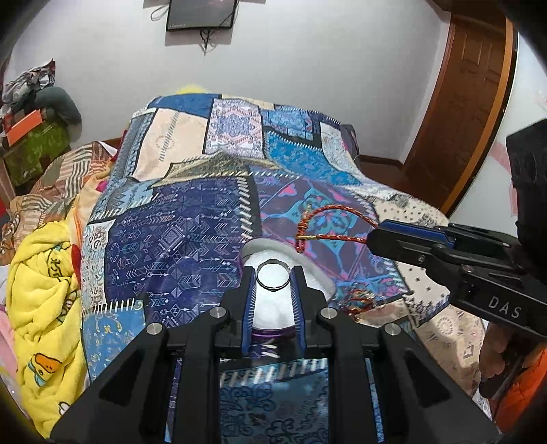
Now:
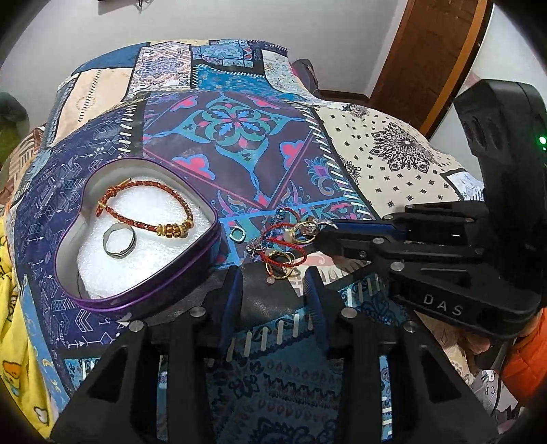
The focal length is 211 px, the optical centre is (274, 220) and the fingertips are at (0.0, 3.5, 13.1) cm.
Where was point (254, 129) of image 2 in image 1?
[338, 223]
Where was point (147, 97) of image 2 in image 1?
[248, 170]
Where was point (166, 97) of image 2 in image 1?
[270, 179]
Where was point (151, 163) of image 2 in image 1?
[278, 242]
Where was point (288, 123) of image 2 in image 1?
[358, 219]
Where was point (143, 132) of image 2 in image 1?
[260, 209]
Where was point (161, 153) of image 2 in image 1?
[277, 232]
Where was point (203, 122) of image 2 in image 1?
[305, 212]
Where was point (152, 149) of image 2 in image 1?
[271, 227]
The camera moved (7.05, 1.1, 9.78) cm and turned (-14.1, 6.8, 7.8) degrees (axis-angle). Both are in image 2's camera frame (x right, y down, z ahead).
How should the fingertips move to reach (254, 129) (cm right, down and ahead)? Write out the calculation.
In image 1: (338, 223)
Lens distortion: too large to triangulate
Depth ≈ 18.9 cm
Right of the camera ≈ -1.9 cm
Down from the camera ≈ -8.7 cm
Offset = (right, down, depth) − fingertips = (-1.9, -8.7, 18.9) − (0.0, 3.5, 13.1) = (-1.9, -12.2, 5.8) cm
Between the fingers? no
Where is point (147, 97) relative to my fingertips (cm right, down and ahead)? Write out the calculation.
In image 1: (248, 170)
Lens distortion: too large to triangulate
Depth ≈ 20.2 cm
Right of the camera ≈ -16.6 cm
Down from the camera ≈ -16.1 cm
Offset = (right, down, depth) − fingertips = (-16.6, -16.1, 20.2) − (0.0, 3.5, 13.1) = (-16.6, -19.6, 7.1) cm
Between the fingers? no
